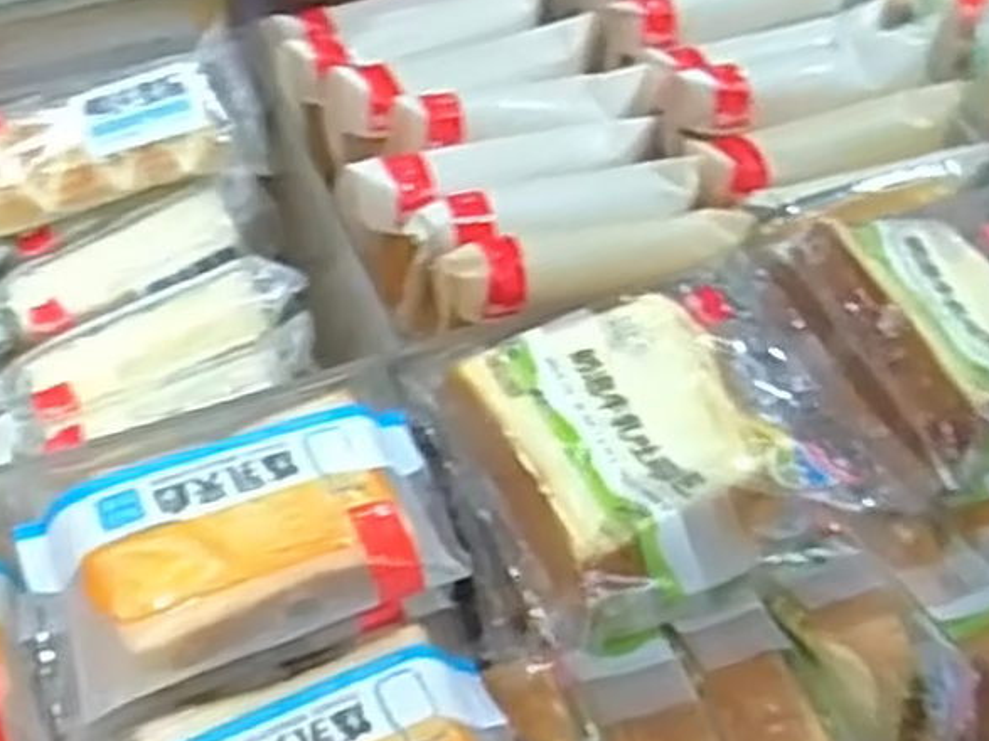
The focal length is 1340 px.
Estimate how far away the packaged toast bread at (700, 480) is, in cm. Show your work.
Opposite edges: (518, 581), (856, 417)
Physical span ~ 13.7 cm
Span in the image = sqrt((856 - 518)**2 + (581 - 417)**2) = 376 px
Distance from the camera = focal length * physical span / span in the image = 1340 * 13.7 / 376 = 48.8 cm
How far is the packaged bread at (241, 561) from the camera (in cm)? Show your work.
Opposite edges: (39, 611), (431, 478)
Physical span ~ 14.4 cm
Span in the image = sqrt((431 - 39)**2 + (611 - 478)**2) = 414 px
Distance from the camera = focal length * physical span / span in the image = 1340 * 14.4 / 414 = 46.6 cm
